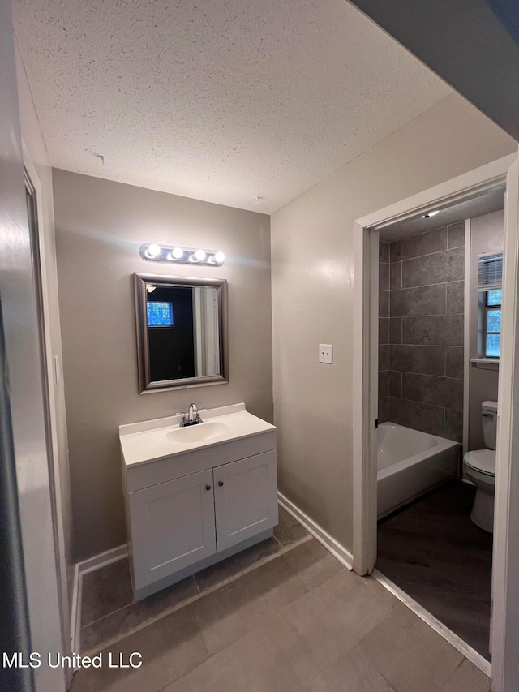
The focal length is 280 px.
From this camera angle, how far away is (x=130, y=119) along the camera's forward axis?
1.18 metres

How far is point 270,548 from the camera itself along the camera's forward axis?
182cm

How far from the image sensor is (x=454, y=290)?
2551mm

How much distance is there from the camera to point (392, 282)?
3.07 metres

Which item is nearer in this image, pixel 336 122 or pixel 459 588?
pixel 336 122

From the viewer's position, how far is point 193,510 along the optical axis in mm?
1543

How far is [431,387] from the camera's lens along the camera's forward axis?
9.04ft

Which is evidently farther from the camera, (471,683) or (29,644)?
(471,683)

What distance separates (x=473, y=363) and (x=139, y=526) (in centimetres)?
283

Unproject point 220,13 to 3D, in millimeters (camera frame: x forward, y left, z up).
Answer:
(802, 112, 969)

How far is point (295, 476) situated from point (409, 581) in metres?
0.87

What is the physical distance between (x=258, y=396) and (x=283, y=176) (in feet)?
5.15

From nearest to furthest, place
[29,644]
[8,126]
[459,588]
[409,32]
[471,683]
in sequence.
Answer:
[29,644], [8,126], [409,32], [471,683], [459,588]

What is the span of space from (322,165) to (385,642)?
95.2 inches

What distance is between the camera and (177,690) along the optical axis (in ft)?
3.66

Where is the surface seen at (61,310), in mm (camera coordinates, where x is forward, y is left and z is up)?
(1564, 1128, 203)

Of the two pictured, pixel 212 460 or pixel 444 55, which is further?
pixel 212 460

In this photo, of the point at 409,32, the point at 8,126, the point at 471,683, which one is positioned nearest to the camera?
the point at 8,126

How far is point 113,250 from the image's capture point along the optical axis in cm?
169

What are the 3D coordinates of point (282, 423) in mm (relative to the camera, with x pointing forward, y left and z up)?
(2256, -190, -639)

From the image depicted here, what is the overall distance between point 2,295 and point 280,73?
1235mm

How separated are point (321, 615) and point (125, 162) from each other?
258 centimetres

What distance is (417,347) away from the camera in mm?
2857
